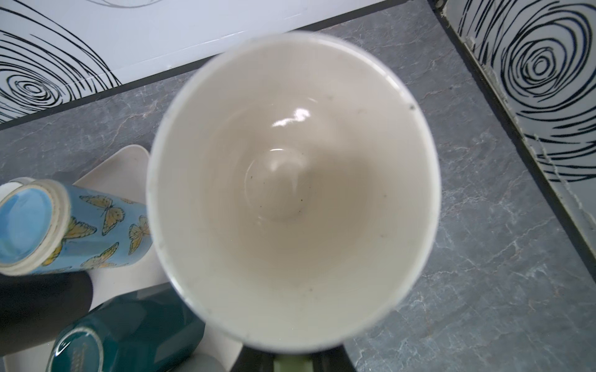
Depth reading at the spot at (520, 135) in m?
0.318 metres.
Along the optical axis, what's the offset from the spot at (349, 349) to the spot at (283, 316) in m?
-0.170 metres.
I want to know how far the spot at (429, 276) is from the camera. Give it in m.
0.242 metres.
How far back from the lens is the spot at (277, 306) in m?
0.064 metres.
